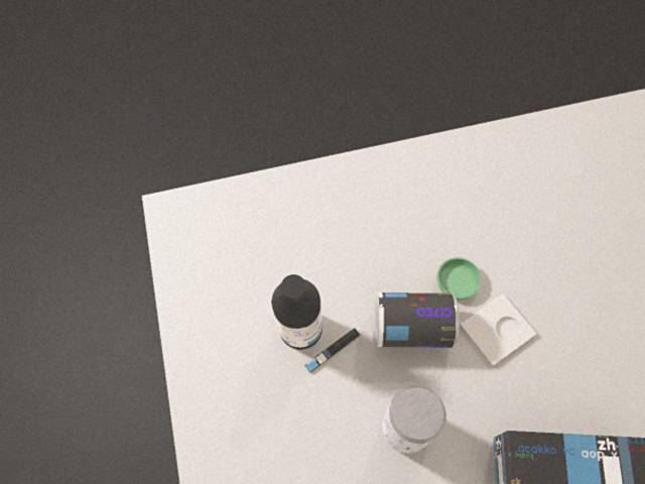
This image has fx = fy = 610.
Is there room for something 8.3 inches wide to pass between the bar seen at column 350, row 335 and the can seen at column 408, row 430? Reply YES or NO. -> NO.
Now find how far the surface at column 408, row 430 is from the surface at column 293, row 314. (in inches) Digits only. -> 7.4
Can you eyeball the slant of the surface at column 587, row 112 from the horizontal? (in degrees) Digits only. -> 0
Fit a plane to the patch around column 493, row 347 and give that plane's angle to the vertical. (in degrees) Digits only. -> 90
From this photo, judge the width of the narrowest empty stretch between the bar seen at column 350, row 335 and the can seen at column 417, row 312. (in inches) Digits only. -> 0.7
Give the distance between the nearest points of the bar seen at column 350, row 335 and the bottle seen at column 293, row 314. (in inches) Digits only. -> 0.6
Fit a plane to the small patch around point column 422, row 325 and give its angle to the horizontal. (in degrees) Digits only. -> 28
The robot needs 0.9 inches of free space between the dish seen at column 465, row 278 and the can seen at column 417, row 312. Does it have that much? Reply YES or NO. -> NO.
